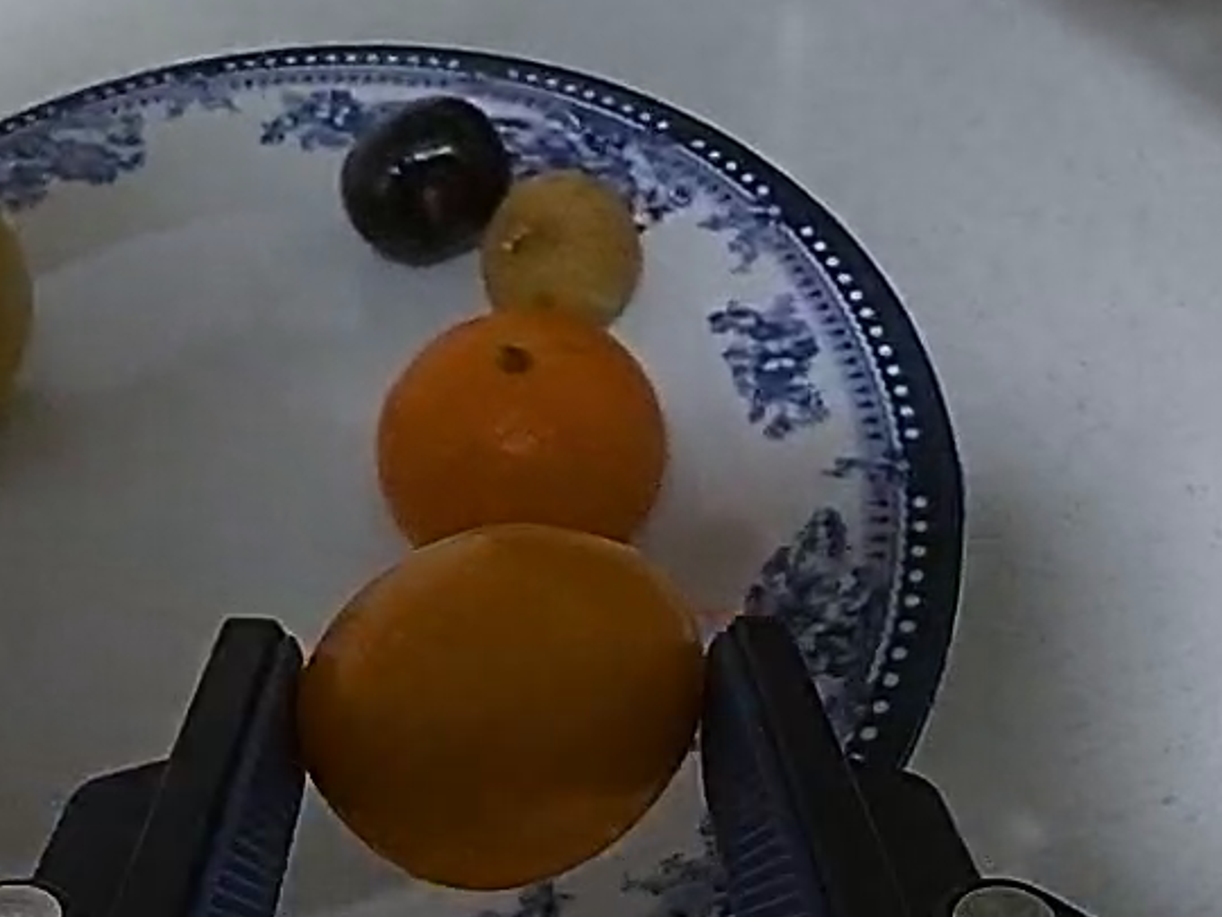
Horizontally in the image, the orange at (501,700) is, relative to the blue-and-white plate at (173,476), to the right.
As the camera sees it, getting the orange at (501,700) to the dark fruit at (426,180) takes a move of 0.01 m to the left, 0.05 m up and 0.13 m forward.
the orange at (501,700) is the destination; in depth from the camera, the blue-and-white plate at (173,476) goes closer
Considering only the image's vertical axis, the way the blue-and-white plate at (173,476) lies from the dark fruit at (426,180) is down.
